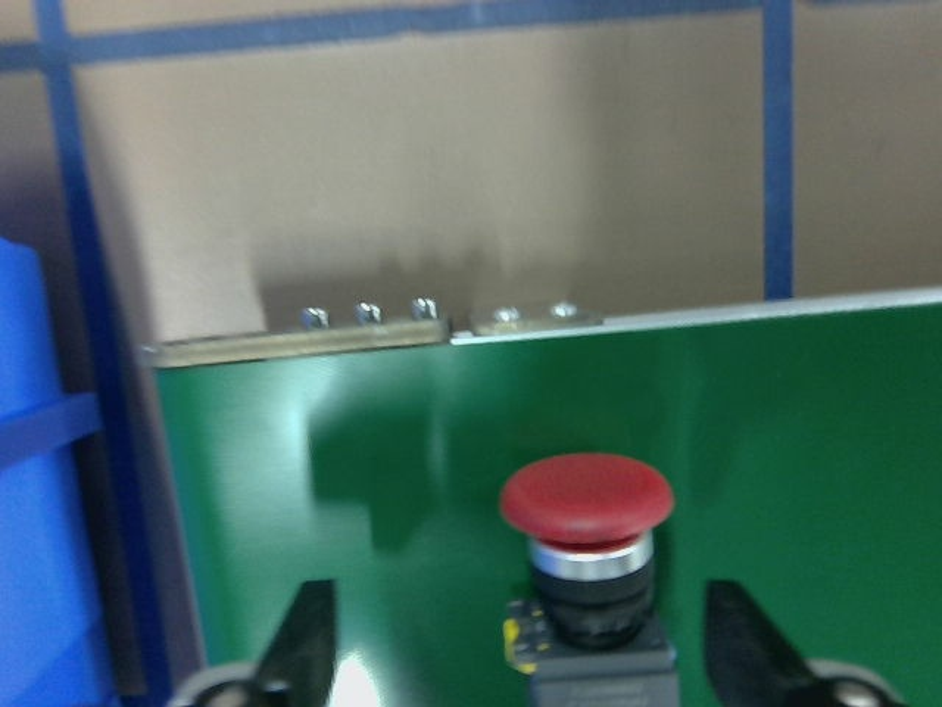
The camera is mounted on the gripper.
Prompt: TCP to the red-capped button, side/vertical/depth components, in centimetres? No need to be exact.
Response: right: 1 centimetre, up: 2 centimetres, forward: 2 centimetres

